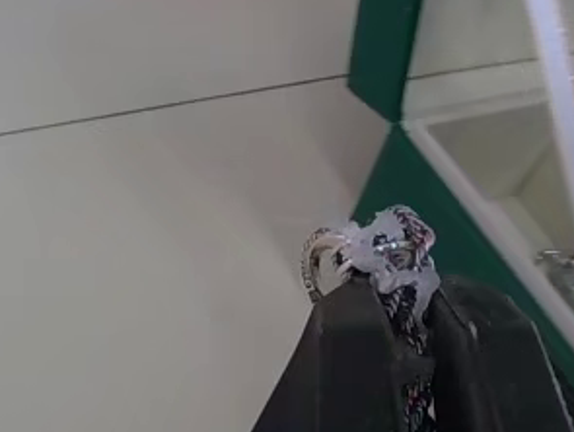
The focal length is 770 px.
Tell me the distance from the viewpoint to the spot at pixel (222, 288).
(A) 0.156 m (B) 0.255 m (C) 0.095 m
(B)
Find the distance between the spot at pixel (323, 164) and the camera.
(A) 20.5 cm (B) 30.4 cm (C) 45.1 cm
(B)
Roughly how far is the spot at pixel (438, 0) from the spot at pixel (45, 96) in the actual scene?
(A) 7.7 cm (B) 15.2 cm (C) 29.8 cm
(B)
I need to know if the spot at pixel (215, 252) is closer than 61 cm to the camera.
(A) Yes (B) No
(A)
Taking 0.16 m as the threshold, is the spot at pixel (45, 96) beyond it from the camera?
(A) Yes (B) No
(A)
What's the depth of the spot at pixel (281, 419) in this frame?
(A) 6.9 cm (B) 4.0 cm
(A)
